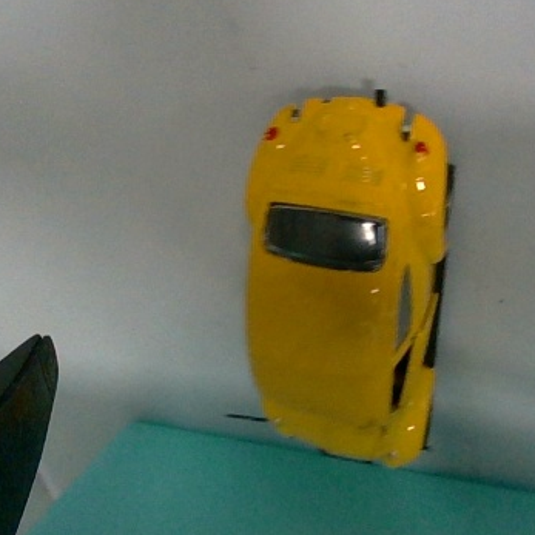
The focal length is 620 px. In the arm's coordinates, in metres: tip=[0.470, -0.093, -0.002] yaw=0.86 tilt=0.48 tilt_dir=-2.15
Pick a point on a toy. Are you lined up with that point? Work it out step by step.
Toy: at (347, 279)
Spot straight below the gripper: (349, 247)
Offset right in the image: about 0.001 m
Offset up in the image: about -0.007 m
Image right, in the arm's axes = (cos(yaw), sin(yaw)) = (cos(0.86), sin(0.86)) = (0.652, 0.758)
Image up, in the arm's axes = (-sin(yaw), cos(yaw)) = (-0.758, 0.652)
Move = offset right * image right + offset up * image up = 0.001 * (0.652, 0.758) + (-0.007) * (-0.758, 0.652) = (0.006, -0.004) m
Target = tip + move = (0.470, -0.093) + (0.006, -0.004) = (0.476, -0.097) m
Length of the move = sqrt(0.006^2 + (-0.004)^2) = 0.007 m
Lined up (within 0.02 m)? 0.007 < 0.02, so yes
